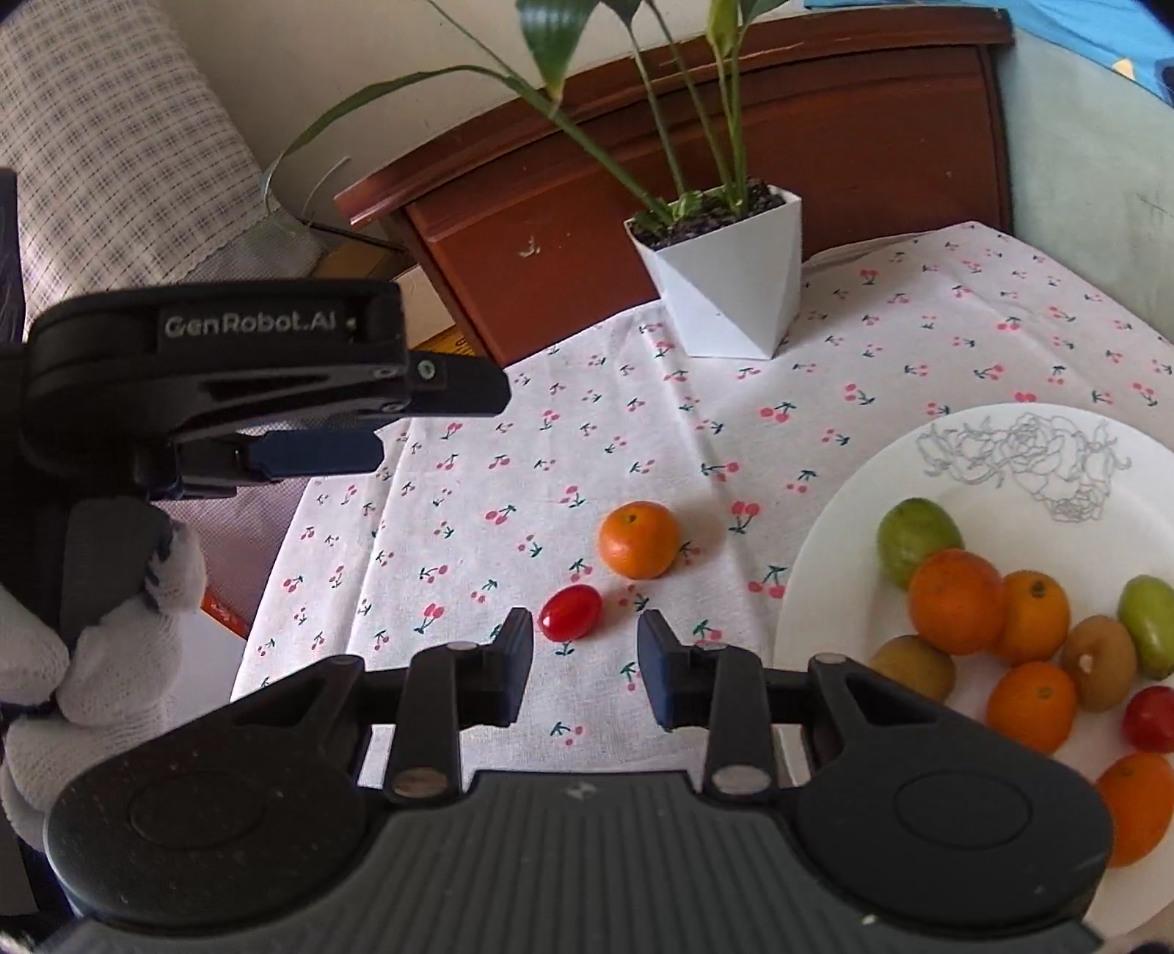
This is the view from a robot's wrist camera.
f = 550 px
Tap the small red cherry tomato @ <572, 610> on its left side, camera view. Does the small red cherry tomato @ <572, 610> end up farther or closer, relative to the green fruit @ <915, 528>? closer
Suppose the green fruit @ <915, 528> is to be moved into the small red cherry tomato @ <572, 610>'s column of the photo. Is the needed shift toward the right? no
